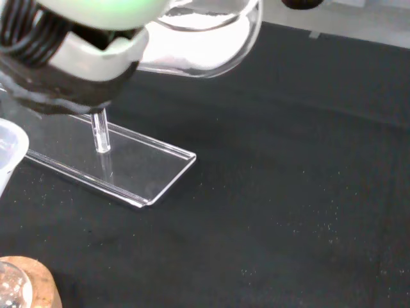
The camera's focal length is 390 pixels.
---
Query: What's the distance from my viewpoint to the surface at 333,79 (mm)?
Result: 625 millimeters, roughly.
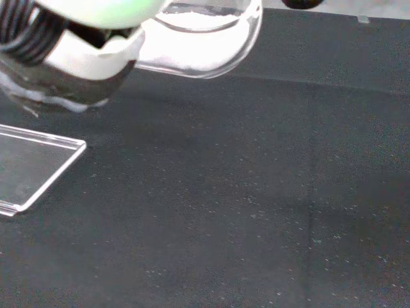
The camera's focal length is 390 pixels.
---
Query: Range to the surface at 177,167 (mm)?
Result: It's roughly 347 millimeters from the lens.
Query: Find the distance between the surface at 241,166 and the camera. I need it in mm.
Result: 351 millimeters.
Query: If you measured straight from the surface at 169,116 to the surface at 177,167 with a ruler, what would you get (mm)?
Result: Best guess: 90 millimeters.
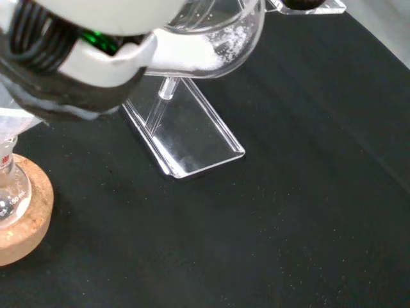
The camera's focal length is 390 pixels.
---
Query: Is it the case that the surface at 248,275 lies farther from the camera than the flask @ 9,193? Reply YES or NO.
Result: YES.
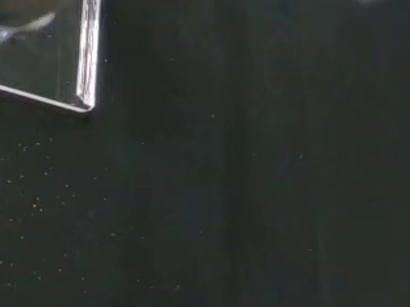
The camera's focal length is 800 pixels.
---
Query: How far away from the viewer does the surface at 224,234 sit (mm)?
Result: Its depth is about 465 millimeters.
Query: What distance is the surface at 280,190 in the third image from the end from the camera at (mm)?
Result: Depth: 326 millimeters.
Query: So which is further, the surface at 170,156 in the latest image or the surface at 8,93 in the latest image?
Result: Probably the surface at 170,156 in the latest image.
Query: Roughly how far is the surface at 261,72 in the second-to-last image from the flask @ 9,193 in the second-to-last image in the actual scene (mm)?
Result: Just about 370 millimeters.
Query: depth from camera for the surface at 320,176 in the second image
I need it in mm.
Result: Depth: 342 millimeters.
